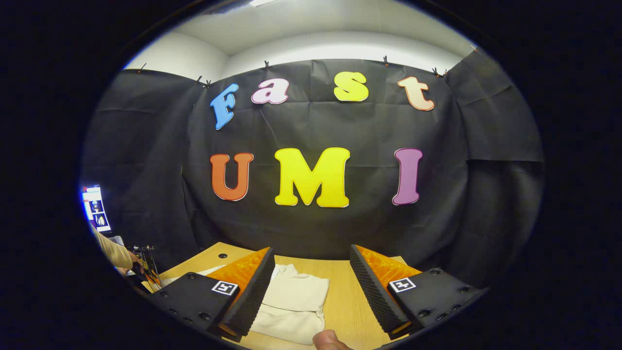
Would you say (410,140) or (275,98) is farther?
(275,98)

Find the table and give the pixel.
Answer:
(340,301)

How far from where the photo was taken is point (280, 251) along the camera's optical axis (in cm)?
77.7

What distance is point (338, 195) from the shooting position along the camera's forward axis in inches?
27.96

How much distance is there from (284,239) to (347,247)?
0.34 m

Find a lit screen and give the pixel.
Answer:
(95,209)

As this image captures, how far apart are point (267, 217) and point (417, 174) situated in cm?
80.6

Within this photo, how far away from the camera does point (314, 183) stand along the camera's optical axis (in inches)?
28.47

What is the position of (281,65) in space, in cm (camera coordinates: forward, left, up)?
(73.8, 19.9, 84.0)

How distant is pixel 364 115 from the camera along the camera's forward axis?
0.68 m

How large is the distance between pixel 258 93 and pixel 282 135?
372 millimetres

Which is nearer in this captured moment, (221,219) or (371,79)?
(371,79)

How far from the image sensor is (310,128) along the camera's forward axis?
2.373ft

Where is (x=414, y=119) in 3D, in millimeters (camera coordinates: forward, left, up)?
(621, -536, 354)

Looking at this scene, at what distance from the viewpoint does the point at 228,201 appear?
797 millimetres

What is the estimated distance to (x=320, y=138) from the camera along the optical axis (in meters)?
0.71

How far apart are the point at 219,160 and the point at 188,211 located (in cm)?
49.3

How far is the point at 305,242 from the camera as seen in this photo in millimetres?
757
